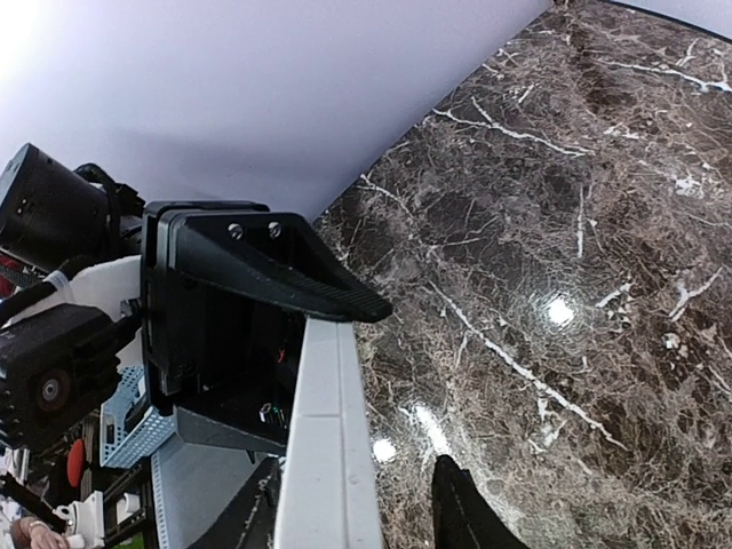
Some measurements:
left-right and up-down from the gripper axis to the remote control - 0.2 in left, 1.2 in up.
